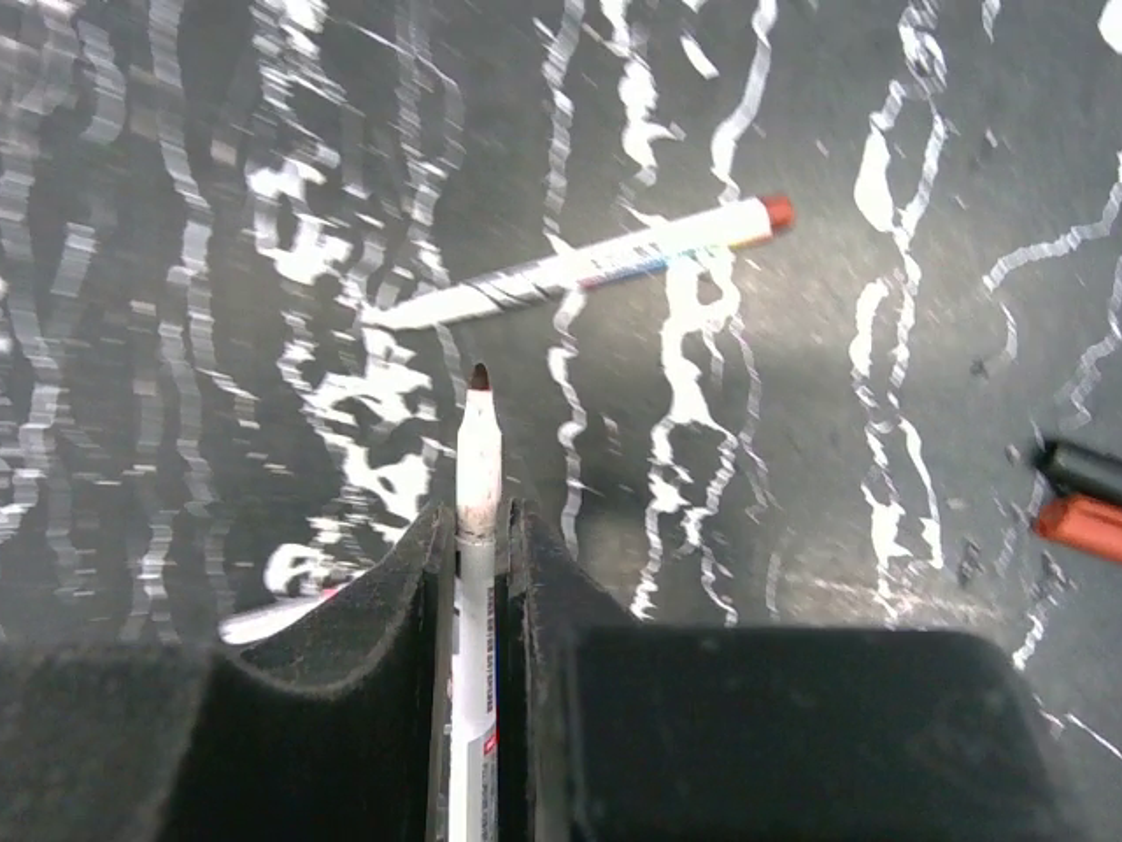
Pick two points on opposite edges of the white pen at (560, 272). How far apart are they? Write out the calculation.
Physical size ≈ 13.6 cm
Opposite edges: (370, 326), (791, 209)
Size in the image = √((791 − 370)² + (326 − 209)²) = 437 px
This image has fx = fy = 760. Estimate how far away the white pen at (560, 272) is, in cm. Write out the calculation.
Depth = focal length × physical size ÷ size in the image = 760 × 13.6 ÷ 437 = 23.7 cm
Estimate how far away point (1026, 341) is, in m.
0.212
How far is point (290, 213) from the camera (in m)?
0.258
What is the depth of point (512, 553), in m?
0.112
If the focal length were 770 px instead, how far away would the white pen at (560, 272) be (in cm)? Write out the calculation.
Depth = focal length × physical size ÷ size in the image = 770 × 13.6 ÷ 437 = 24.0 cm
